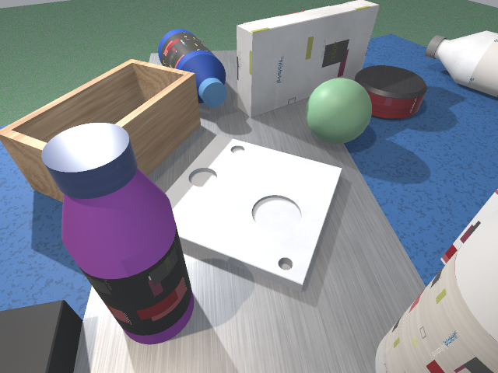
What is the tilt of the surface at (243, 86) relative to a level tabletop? 90°
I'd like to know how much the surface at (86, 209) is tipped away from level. 67°
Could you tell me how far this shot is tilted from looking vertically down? 46°
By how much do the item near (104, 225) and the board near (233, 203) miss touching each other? 25 mm
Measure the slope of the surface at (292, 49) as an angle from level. 90°
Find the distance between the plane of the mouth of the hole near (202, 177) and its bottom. 5 mm
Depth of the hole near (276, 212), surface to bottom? 3 mm
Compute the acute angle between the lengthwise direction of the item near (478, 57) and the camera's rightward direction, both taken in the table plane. 49°
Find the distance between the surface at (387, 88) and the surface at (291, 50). 121 mm
